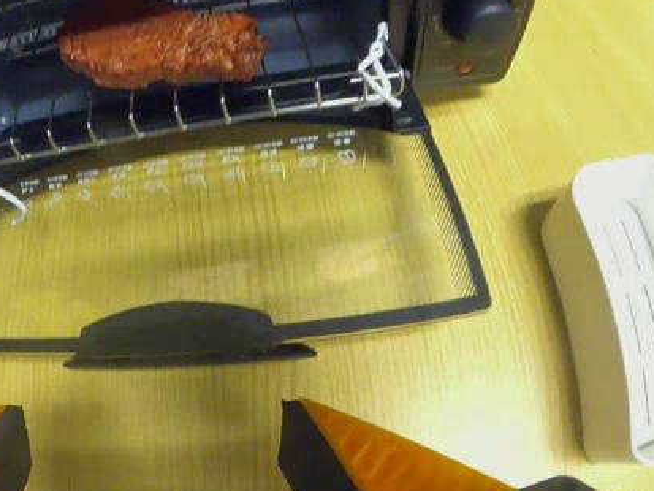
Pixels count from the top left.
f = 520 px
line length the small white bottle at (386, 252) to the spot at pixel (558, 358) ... small white bottle not visible
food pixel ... (162, 43)
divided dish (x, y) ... no divided dish visible
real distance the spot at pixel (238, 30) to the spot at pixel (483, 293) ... 18 cm
